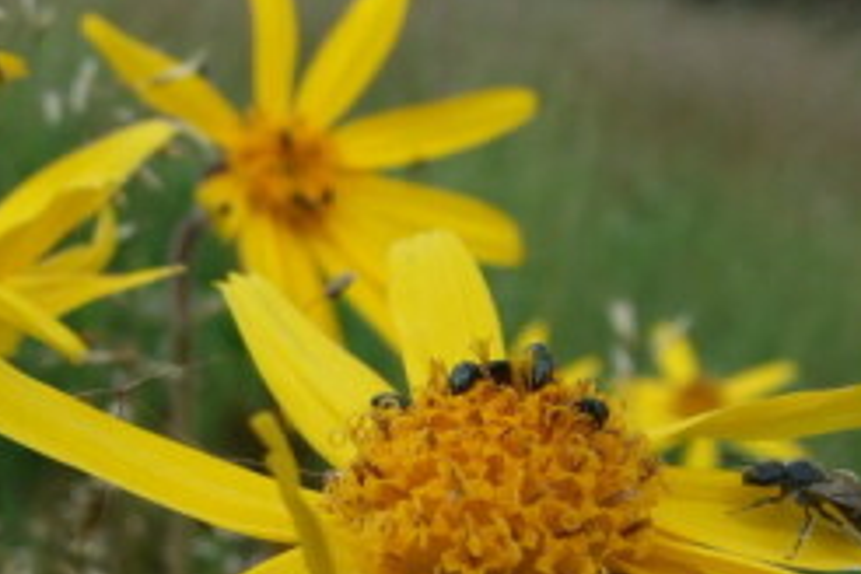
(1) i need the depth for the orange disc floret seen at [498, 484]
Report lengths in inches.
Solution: 6.8 in
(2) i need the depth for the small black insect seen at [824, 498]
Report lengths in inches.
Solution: 6.9 in
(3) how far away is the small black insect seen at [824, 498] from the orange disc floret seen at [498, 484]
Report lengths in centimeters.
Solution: 2.2 cm
